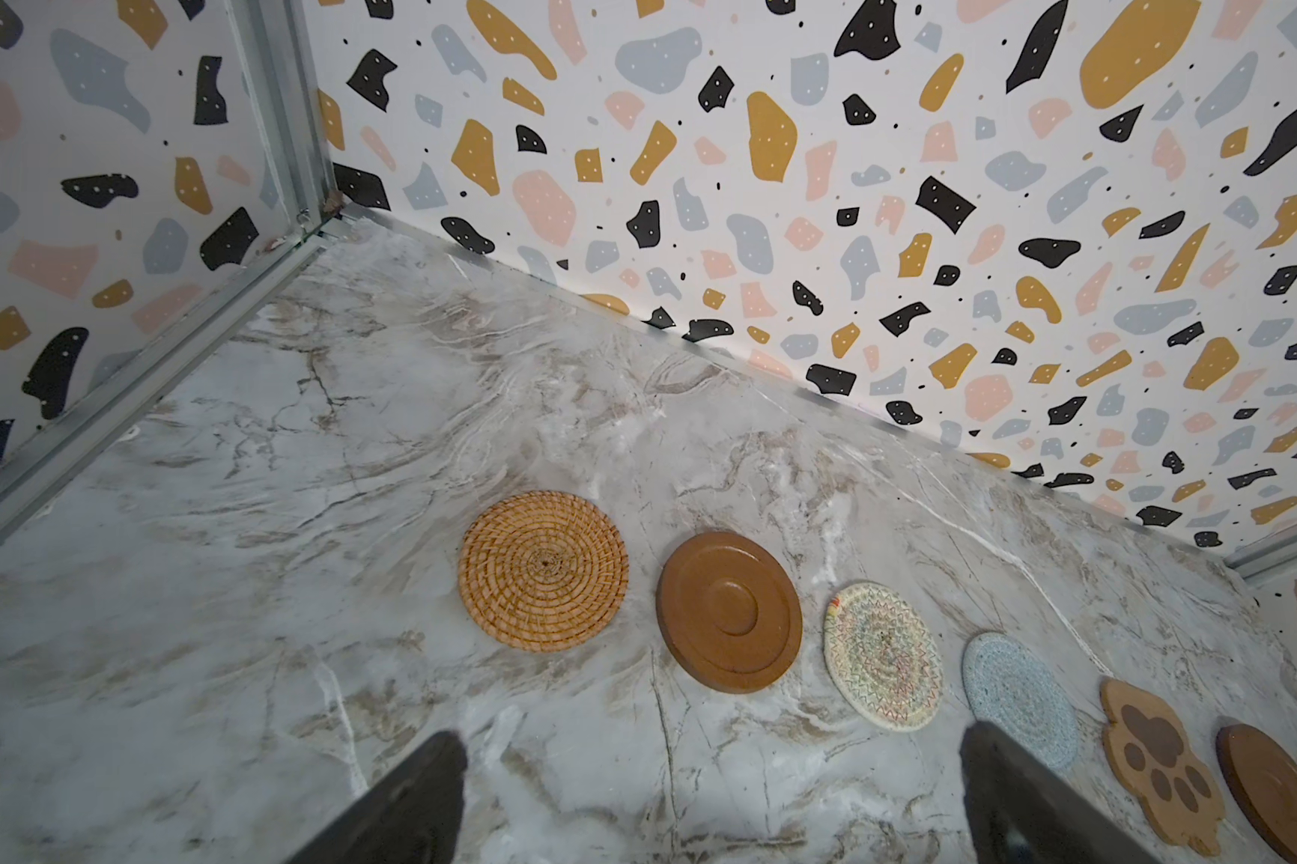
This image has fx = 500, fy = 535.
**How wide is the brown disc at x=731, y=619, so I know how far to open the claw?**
Around 109 mm, I'd say.

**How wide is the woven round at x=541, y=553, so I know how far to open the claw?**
Around 105 mm, I'd say.

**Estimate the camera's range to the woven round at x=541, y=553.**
Its depth is about 335 mm.

